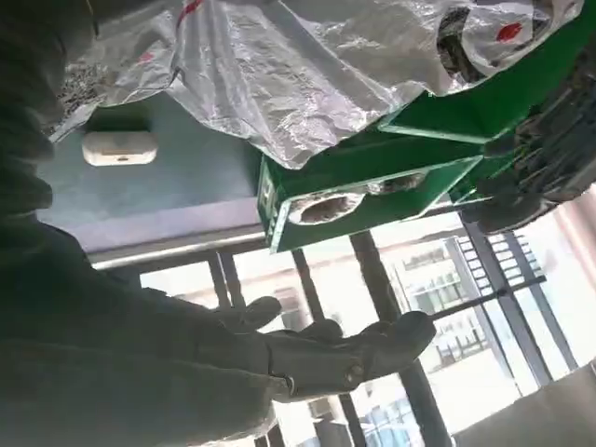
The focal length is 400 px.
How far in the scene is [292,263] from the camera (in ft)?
10.97

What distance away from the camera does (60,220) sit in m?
0.71

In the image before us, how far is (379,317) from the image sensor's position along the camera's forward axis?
3255mm

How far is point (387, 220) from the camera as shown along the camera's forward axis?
0.94 metres

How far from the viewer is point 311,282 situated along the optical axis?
10.681 feet

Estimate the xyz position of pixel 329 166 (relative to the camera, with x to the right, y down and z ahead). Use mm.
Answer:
(53, -94, 665)

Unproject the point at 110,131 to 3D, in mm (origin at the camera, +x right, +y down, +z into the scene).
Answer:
(-247, -121, 551)

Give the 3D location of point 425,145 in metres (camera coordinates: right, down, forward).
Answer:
(0.224, -0.137, 0.695)

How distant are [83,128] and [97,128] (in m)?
0.02

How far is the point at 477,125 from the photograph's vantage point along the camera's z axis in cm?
61.2

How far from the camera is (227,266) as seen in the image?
3.14 metres

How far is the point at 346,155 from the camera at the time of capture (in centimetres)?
67.8

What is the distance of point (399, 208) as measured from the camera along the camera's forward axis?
928 mm
